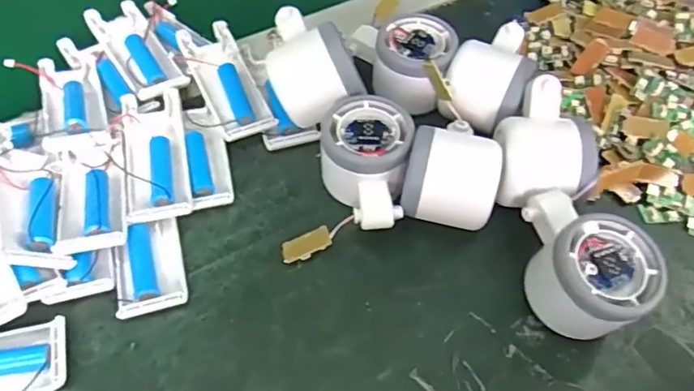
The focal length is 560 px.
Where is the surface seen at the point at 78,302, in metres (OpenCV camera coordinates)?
(-0.161, 0.064, 0.335)

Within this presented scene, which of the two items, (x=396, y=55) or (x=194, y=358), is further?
(x=396, y=55)

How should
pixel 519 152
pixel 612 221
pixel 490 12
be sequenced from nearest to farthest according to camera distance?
pixel 612 221 < pixel 519 152 < pixel 490 12

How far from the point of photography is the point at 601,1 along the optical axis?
485 mm

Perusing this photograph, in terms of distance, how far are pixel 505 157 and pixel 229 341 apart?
0.20m

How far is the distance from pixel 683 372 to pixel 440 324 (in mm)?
137

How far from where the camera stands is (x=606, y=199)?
0.39 meters

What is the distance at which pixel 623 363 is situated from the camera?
0.32 meters

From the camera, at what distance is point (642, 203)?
0.38 metres

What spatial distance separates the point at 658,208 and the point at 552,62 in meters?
0.15

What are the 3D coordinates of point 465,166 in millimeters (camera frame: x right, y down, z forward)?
(72, -17, 339)

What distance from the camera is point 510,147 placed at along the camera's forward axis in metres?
0.35

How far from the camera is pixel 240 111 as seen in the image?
0.40 meters

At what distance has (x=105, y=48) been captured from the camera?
0.43m

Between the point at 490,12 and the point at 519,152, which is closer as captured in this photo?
the point at 519,152

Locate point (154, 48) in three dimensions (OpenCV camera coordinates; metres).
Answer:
(-0.150, -0.115, 0.436)

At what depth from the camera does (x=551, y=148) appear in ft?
1.13

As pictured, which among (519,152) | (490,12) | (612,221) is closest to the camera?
(612,221)

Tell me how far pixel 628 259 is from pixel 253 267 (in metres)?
0.22

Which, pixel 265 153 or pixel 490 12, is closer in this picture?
pixel 265 153

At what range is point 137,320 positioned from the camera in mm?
330

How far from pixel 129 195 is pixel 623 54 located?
0.38 meters

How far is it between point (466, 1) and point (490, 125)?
0.18 m
